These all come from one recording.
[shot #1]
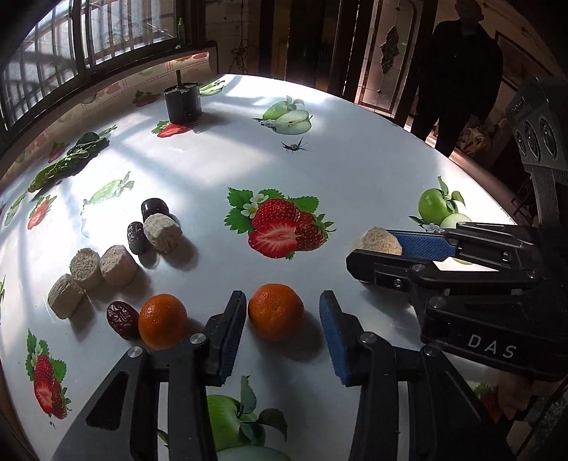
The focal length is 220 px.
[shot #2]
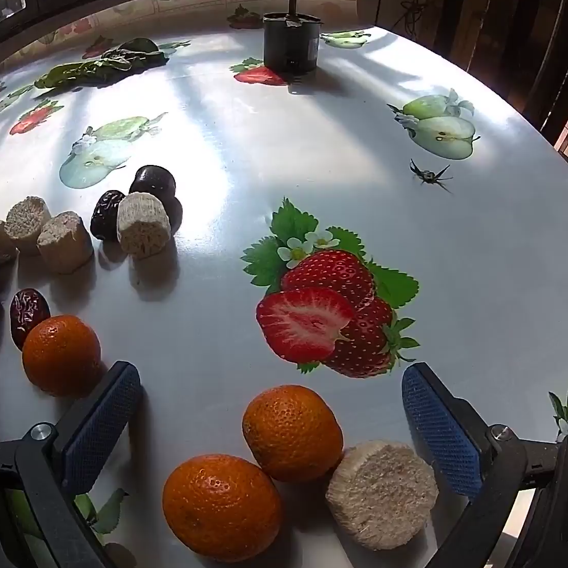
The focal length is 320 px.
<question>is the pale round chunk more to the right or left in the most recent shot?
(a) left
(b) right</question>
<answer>b</answer>
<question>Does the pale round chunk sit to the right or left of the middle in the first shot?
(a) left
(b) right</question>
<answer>a</answer>
